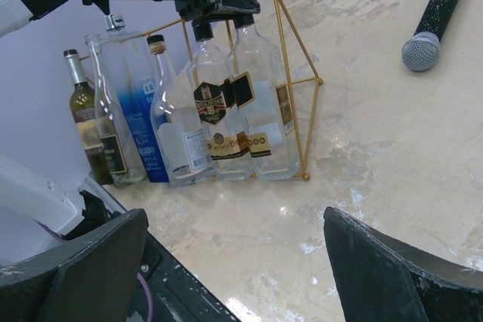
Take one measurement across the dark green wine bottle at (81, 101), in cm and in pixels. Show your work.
Actual span ≈ 28.9 cm
Edges: (71, 49), (99, 183)
Span in pixels = √((99 − 71)² + (183 − 49)²) = 137 px
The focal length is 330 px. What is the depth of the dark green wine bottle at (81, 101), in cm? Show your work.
Depth = focal length × actual span / span in pixels = 330 × 28.9 / 137 = 69.6 cm
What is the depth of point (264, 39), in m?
0.46
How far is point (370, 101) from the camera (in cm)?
52.0
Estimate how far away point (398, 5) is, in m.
0.58
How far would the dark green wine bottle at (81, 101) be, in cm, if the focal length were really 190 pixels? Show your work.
Depth = focal length × actual span / span in pixels = 190 × 28.9 / 137 = 40.1 cm
